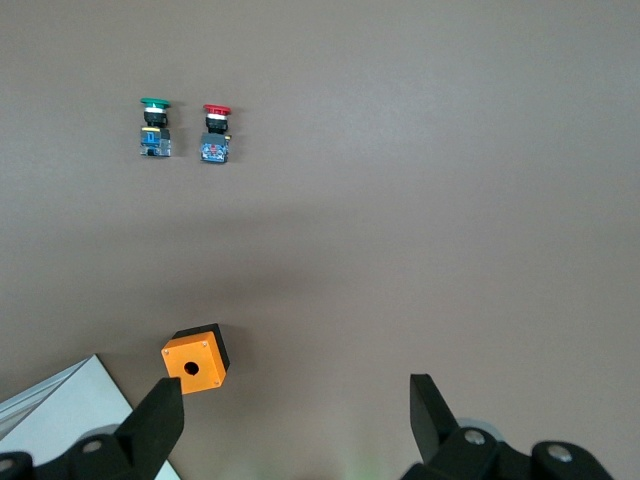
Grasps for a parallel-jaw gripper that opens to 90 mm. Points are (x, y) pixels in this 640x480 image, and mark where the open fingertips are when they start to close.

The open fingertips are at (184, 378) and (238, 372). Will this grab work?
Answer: Yes

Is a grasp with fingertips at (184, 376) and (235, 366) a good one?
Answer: Yes

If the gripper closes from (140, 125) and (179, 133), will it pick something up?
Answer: Yes

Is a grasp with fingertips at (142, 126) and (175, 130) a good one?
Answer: Yes

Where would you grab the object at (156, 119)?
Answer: [[134, 111], [185, 150]]

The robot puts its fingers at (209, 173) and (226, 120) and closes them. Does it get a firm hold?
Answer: No

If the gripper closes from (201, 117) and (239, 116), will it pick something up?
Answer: Yes

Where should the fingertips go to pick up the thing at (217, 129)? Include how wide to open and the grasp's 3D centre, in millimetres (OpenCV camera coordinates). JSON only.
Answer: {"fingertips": [[199, 132], [237, 136]], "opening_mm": 56, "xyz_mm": [-150, -155, 560]}

